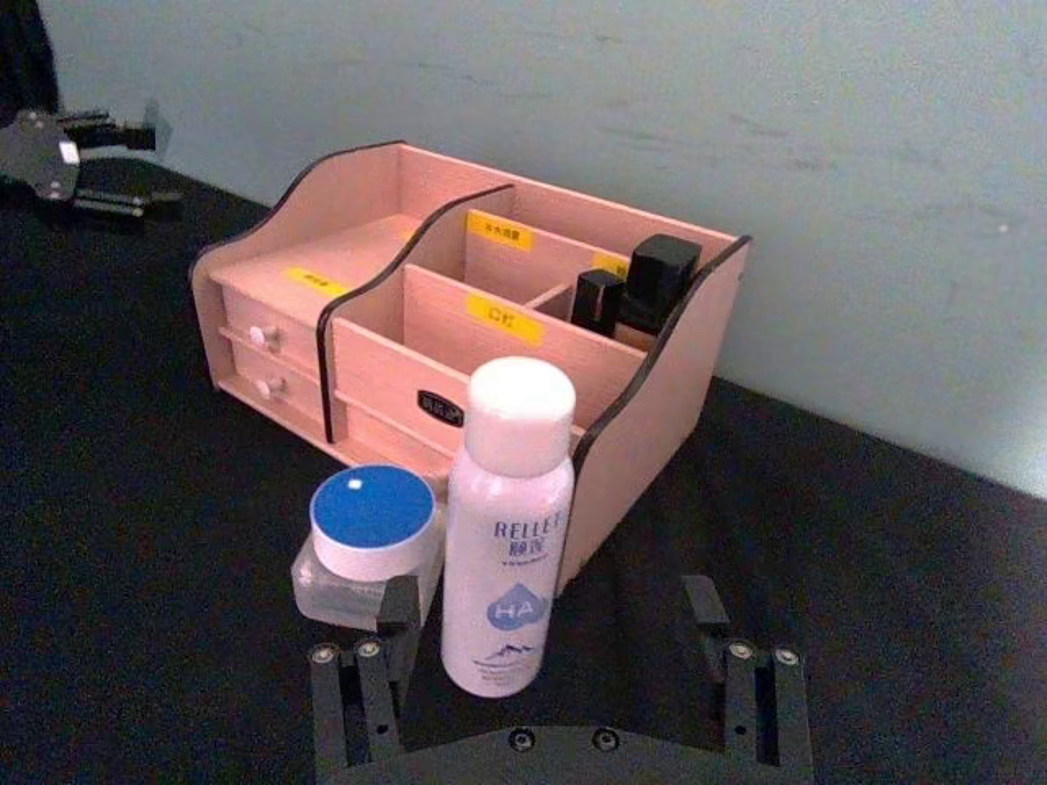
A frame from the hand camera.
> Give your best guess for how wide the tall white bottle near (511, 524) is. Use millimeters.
Around 43 millimeters across.
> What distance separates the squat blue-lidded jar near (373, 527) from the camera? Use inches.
Approximately 10.6 inches.
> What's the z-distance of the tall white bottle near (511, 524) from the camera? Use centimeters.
About 21.2 centimeters from the camera.
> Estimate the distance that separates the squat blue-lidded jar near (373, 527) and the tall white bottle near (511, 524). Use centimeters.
About 8.3 centimeters.
